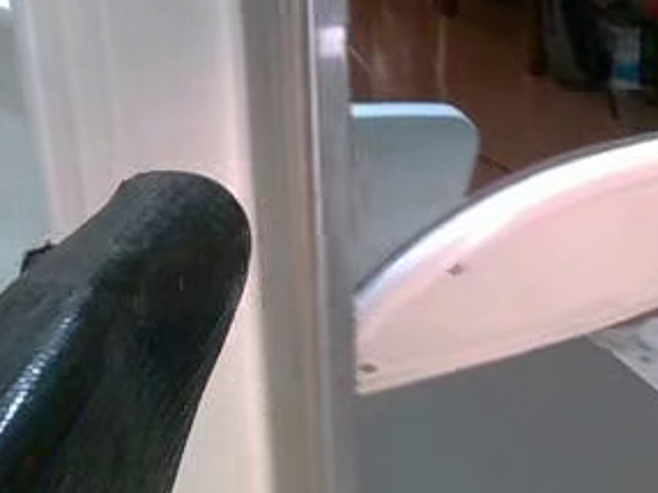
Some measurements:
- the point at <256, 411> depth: 0.476 m.
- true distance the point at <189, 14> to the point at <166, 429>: 0.300 m.
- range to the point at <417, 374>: 0.560 m.
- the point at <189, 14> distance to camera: 0.365 m.
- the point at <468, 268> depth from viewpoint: 0.464 m.
